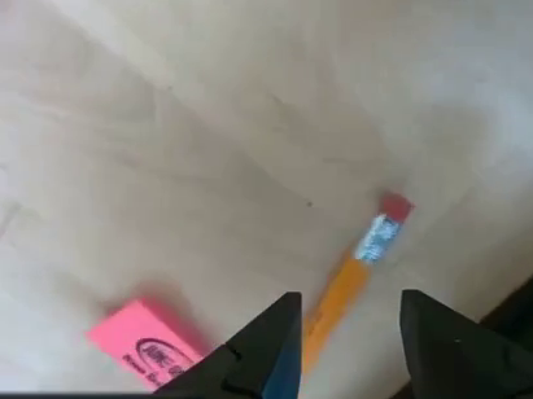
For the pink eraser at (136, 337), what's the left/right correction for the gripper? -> left by 2.5 inches
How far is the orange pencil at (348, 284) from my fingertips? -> 0.8 inches
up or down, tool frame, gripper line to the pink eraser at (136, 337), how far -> down by 0.8 inches
